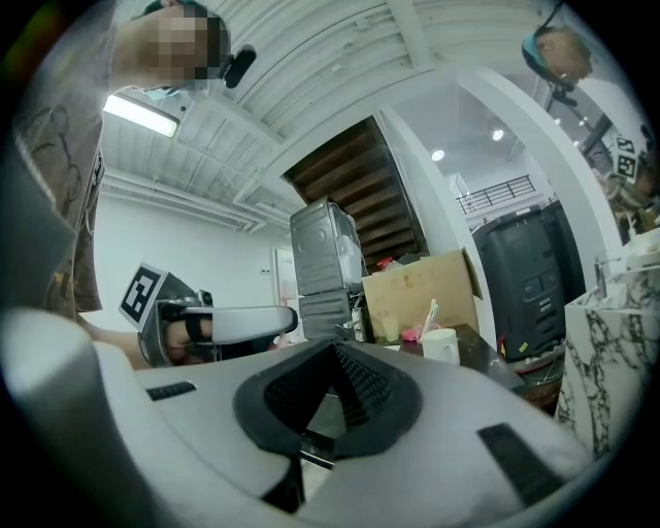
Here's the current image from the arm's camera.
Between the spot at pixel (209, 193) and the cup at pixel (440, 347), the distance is 2.89 meters.
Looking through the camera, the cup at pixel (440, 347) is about 0.27 meters away.
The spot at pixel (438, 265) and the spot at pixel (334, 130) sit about 1.52 meters from each other.
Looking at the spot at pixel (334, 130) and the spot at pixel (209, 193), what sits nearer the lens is the spot at pixel (334, 130).
